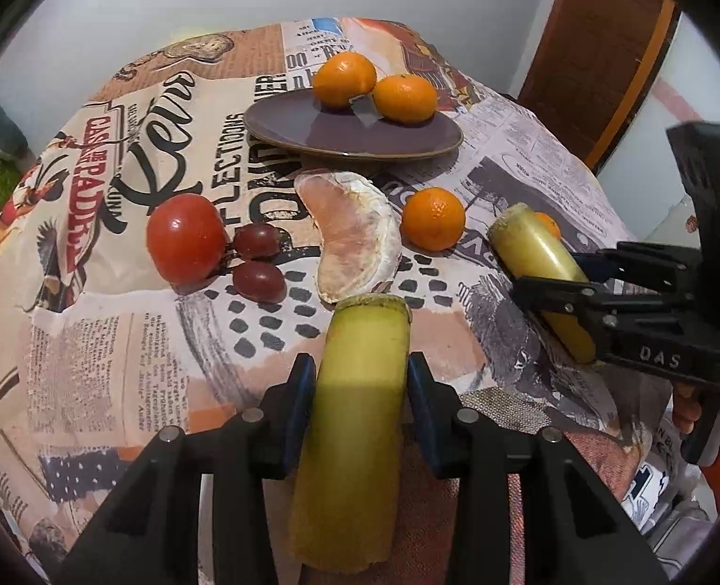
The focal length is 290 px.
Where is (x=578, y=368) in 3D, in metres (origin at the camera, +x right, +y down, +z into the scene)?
(0.134, 0.047, 0.136)

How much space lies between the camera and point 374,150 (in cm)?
20.6

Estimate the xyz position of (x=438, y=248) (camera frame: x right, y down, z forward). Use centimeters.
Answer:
(4.5, -2.5, 16.1)

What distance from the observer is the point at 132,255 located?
144mm

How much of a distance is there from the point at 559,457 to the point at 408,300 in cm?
10.8

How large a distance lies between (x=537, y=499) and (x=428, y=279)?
123mm

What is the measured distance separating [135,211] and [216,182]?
6.9cm

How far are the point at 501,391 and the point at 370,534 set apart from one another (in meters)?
0.092

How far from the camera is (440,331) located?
0.140 m

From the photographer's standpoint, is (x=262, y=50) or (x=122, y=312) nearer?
(x=122, y=312)

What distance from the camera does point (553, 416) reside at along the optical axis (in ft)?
0.368

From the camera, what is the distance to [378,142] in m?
0.218

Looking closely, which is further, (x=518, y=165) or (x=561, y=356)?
(x=518, y=165)

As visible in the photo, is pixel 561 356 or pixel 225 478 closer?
pixel 225 478

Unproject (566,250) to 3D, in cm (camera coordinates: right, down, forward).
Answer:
(12.7, -2.6, 14.4)

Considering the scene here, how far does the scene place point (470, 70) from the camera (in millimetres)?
1353

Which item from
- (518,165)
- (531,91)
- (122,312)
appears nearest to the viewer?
(122,312)

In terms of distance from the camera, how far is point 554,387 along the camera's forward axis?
127 millimetres

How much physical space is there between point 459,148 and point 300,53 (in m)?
0.318

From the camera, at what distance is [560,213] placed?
0.691 feet

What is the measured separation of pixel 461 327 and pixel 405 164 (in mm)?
137

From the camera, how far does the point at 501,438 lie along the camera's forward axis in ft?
0.205

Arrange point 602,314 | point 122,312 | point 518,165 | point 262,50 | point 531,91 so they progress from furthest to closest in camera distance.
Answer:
point 531,91, point 262,50, point 518,165, point 122,312, point 602,314
